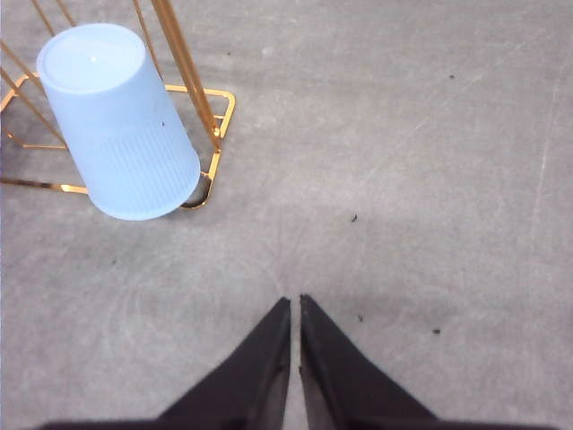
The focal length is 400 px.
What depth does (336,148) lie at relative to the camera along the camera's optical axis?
363 millimetres

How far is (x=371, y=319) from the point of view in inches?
11.54

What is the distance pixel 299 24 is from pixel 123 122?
0.283m

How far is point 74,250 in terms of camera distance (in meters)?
0.334

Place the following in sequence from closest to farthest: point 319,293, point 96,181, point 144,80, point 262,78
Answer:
point 144,80, point 96,181, point 319,293, point 262,78

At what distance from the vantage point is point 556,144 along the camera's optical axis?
1.149ft

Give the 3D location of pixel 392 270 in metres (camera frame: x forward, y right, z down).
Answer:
(0.308, 0.081, 0.042)

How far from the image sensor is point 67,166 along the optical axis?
0.373m

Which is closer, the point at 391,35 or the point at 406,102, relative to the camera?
the point at 406,102

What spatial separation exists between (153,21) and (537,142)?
1.352 feet

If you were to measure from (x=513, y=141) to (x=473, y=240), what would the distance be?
0.353 feet

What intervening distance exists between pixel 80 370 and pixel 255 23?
371mm

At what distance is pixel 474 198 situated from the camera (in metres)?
0.331

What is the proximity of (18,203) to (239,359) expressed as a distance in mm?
354

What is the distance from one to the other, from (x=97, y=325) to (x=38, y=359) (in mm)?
45

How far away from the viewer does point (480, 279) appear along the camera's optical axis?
30.1 cm

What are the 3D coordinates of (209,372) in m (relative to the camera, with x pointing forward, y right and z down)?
(0.284, -0.053, 0.109)

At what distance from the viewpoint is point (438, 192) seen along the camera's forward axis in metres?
0.336

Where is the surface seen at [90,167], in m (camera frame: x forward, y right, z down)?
(0.250, -0.119, -0.029)

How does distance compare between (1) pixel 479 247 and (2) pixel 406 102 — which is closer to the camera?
(1) pixel 479 247

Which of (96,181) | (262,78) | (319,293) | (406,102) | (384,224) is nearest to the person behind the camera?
(96,181)

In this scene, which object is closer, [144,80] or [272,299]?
[144,80]

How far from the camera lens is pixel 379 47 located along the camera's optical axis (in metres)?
0.417
